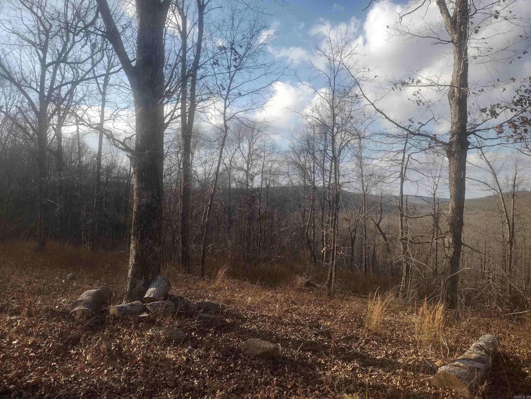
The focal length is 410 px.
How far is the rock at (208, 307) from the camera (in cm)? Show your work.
Edges: (194, 305), (219, 308)
True size ~ 37.7 cm
Size in pixels = sqrt((219 - 194)**2 + (308 - 305)**2) = 25 px
Distance from the camera = focal length * true size / size in pixels = 410 * 37.7 / 25 = 618.3 cm
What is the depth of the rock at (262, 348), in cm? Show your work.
Edges: (242, 346), (278, 351)
True size ~ 35.7 cm
Size in pixels = sqrt((278 - 242)**2 + (351 - 346)**2) = 36 px
Distance from the camera = focal length * true size / size in pixels = 410 * 35.7 / 36 = 406.6 cm
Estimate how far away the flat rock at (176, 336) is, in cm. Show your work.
Edges: (167, 332), (186, 337)
True size ~ 20.6 cm
Size in pixels = sqrt((186 - 167)**2 + (337 - 332)**2) = 20 px
Distance from the camera = focal length * true size / size in pixels = 410 * 20.6 / 20 = 422.3 cm
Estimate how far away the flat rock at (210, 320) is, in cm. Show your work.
Edges: (198, 317), (226, 322)
True size ~ 36.2 cm
Size in pixels = sqrt((226 - 198)**2 + (322 - 317)**2) = 28 px
Distance from the camera = focal length * true size / size in pixels = 410 * 36.2 / 28 = 530.1 cm
